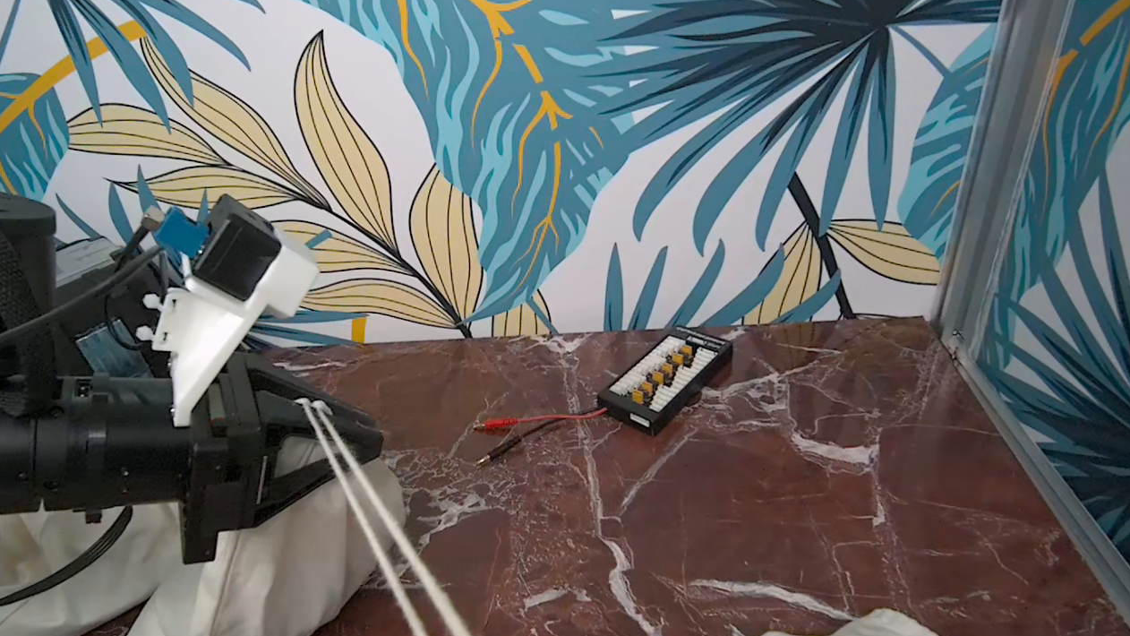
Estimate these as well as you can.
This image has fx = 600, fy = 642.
Can the hand, opened 0.1 meters, get around the black connector board at (x=686, y=360)? Answer yes or no.

Yes

Where along the depth axis is the black connector board at (x=686, y=360), counting from the camera?

The distance between the lens and the black connector board at (x=686, y=360) is 0.623 meters.

What's the camera depth reading for the white drawstring at (x=315, y=408)?

The estimated depth of the white drawstring at (x=315, y=408) from the camera is 0.328 meters.

